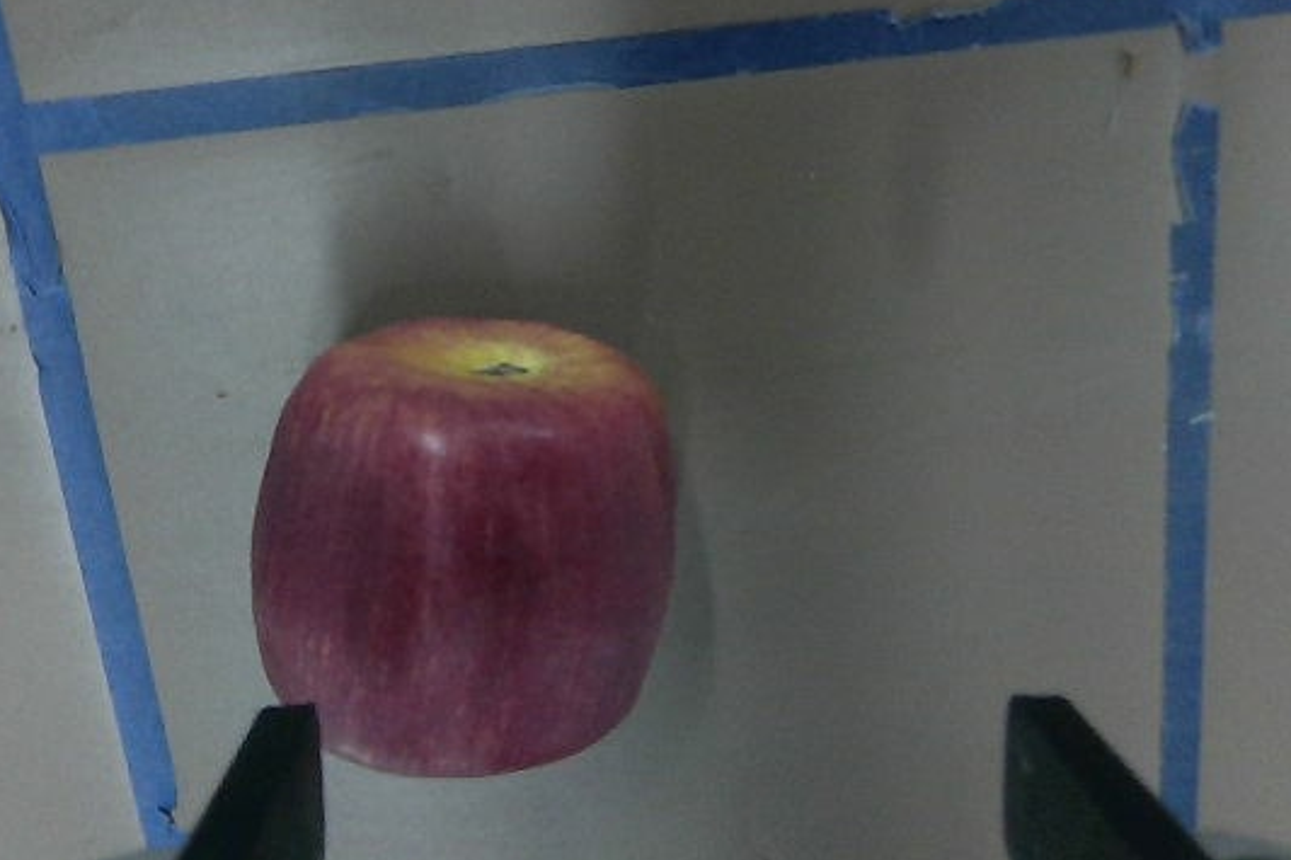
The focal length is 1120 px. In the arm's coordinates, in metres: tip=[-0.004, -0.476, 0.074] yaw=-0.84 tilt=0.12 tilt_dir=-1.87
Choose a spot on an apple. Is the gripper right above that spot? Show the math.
Apple: pixel (461, 548)
Where the gripper would land: (636, 642)
Error right in the image ≈ -0.027 m
Error up in the image ≈ 0.021 m
Image right, in the arm's axes = (cos(yaw), sin(yaw)) = (cos(-0.84), sin(-0.84)) = (0.667, -0.745)
Image up, in the arm's axes = (-sin(yaw), cos(yaw)) = (0.745, 0.667)
Move = error right × image right + error up × image up = -0.027 × (0.667, -0.745) + 0.021 × (0.745, 0.667) = (-0.002, 0.034) m
New position = tip + move = (-0.004, -0.476) + (-0.002, 0.034) = (-0.006, -0.442) m
Distance to move = √((-0.002)² + 0.034²) = 0.034 m
Lined up (within 0.02 m)? 0.034 ≥ 0.02, so no
